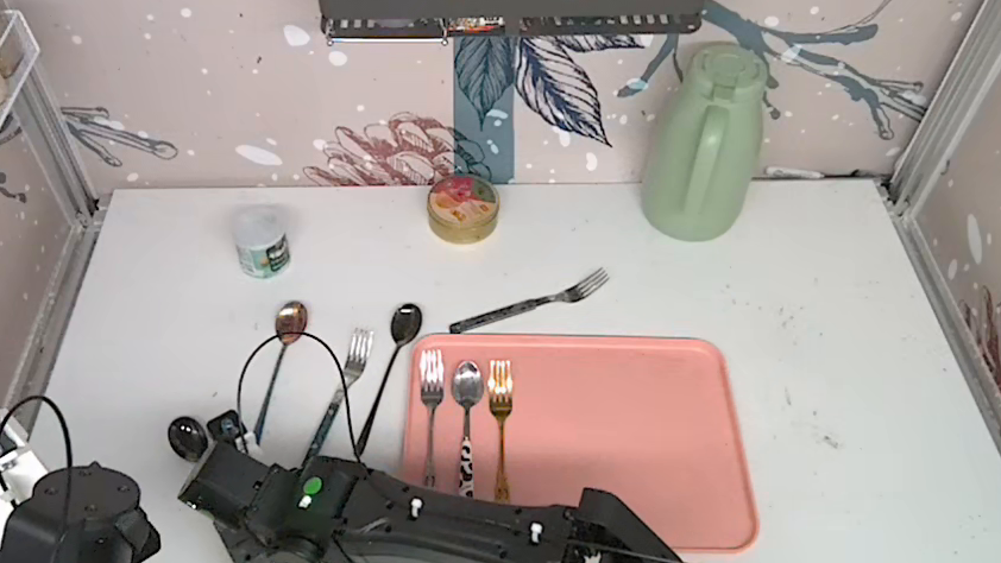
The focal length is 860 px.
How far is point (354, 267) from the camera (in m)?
1.146
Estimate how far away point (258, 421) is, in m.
1.002
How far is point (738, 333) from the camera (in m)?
1.085
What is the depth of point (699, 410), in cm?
101.3
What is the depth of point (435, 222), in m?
1.173
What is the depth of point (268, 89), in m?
1.167
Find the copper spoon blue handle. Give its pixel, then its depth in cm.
(290, 321), 108.2 cm
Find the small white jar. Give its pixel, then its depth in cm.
(260, 233), 111.1 cm
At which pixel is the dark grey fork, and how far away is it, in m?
(583, 289), 1.123 m
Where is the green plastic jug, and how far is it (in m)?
(698, 170), 1.028 m
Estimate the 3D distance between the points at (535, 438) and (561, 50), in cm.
51.2
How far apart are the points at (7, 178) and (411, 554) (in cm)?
77.0
